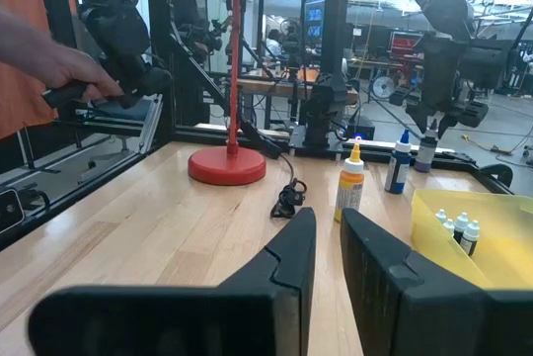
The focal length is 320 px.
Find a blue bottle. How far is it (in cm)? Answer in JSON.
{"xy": [400, 157], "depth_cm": 58.1}
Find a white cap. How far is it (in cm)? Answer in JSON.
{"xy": [461, 221], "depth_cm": 43.2}
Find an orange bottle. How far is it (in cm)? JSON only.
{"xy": [351, 174], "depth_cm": 45.2}
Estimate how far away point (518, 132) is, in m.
3.725
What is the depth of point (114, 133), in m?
0.746
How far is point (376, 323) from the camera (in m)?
0.072
